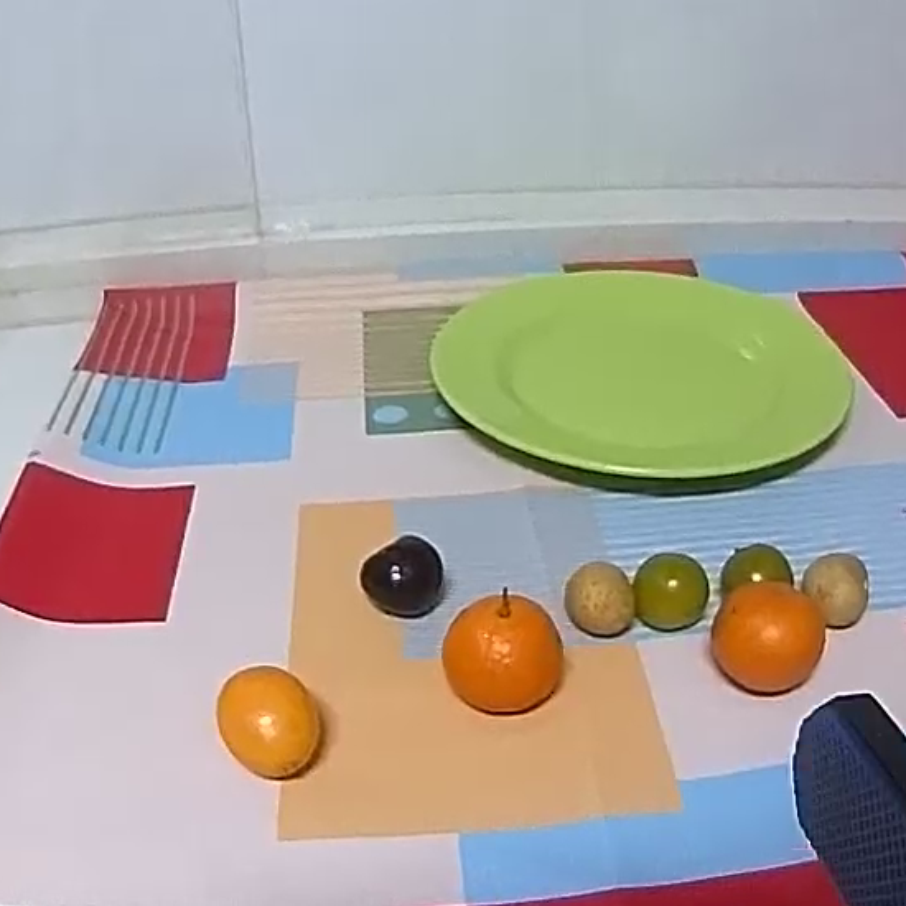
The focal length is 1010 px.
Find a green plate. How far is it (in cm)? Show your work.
Pixel: (587, 369)
Edges: (430, 357), (850, 392)
Span in pixels = √((850 - 430)² + (392 - 357)²) = 421 px
Real span ≈ 21.8 cm
Depth = focal length × real span / span in pixels = 1010 × 21.8 / 421 = 52.3 cm
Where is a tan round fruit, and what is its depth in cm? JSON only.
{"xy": [597, 600], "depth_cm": 35.5}
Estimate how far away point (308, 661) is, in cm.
36.2
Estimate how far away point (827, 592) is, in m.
0.35
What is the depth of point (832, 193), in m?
0.62
